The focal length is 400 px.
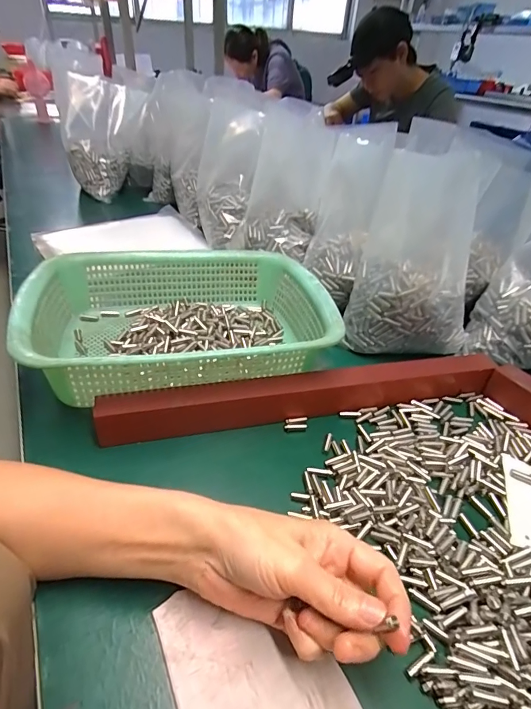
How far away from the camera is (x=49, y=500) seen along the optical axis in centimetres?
24.5

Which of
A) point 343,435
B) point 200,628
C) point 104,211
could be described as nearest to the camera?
point 200,628

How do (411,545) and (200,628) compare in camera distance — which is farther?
(411,545)

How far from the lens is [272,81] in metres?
2.044

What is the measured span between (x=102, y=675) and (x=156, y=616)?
37 millimetres

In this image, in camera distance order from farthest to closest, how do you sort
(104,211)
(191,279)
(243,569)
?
1. (104,211)
2. (191,279)
3. (243,569)

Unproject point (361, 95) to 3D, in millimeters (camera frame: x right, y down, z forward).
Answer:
(323, -867, 1355)

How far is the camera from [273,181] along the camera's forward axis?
57.7cm

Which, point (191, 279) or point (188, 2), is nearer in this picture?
point (191, 279)

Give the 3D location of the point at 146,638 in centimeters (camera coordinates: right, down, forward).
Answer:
(-7.0, 16.6, 23.7)

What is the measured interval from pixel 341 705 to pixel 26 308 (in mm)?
374

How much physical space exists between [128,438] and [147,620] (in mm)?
144

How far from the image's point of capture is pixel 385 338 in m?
0.464

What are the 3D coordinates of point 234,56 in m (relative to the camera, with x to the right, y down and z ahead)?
(-0.154, -1.489, 2.019)

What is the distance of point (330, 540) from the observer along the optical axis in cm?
23.2

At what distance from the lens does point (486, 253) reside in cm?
51.9

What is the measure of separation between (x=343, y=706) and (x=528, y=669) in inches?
4.22

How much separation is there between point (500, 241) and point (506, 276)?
0.070m

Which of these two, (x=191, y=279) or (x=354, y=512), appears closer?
(x=354, y=512)

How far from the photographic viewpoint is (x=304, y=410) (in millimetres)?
390

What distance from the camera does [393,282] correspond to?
17.27 inches

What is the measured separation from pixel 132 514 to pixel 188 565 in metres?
0.044

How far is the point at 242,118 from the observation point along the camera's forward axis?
65.9cm
